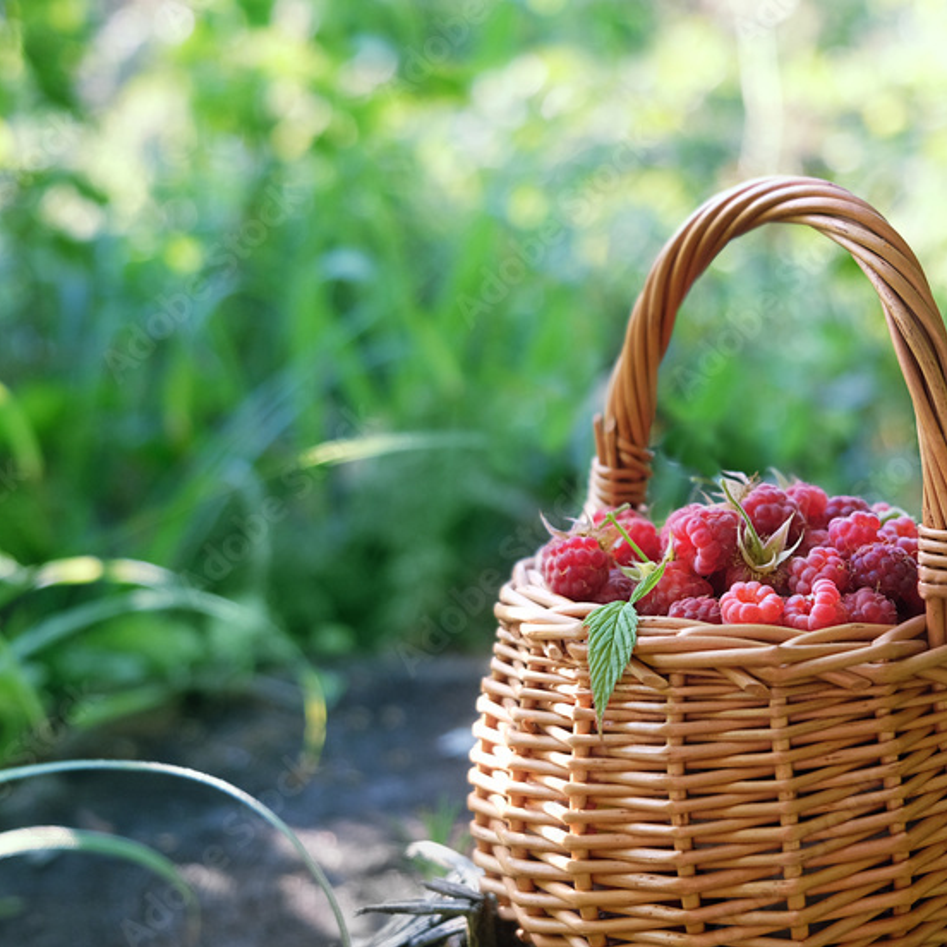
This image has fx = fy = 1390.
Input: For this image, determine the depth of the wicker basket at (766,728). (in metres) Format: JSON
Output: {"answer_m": 0.340}
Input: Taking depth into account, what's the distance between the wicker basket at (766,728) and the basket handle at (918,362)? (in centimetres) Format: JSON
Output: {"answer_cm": 9.8}
